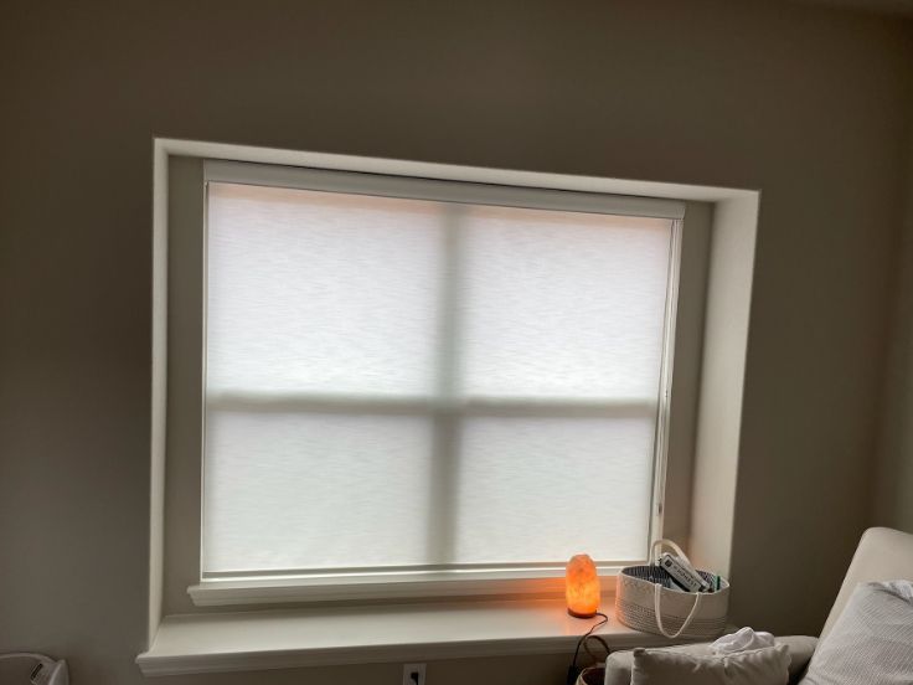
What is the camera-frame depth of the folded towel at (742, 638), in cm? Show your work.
Edge pixels: (709, 645), (774, 636)
True size across the line of sight ≈ 16.1 cm
Size in pixels = √((774 − 709)² + (645 − 636)²) = 66 px
Focal length ≈ 730 px
Distance = focal length × true size ÷ size in pixels = 730 × 16.1 ÷ 66 = 178.1 cm
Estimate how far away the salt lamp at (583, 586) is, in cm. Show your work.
Edge pixels: (583, 553), (583, 618)
True size across the line of sight ≈ 20.3 cm
Size in pixels = 618 − 553 = 65 px
Distance = focal length × true size ÷ size in pixels = 730 × 20.3 ÷ 65 = 228.0 cm
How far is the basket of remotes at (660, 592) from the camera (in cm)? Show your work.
Edge pixels: (615, 592), (729, 592)
True size across the line of sight ≈ 33.9 cm
Size in pixels = 729 − 615 = 114 px
Distance = focal length × true size ÷ size in pixels = 730 × 33.9 ÷ 114 = 217.1 cm
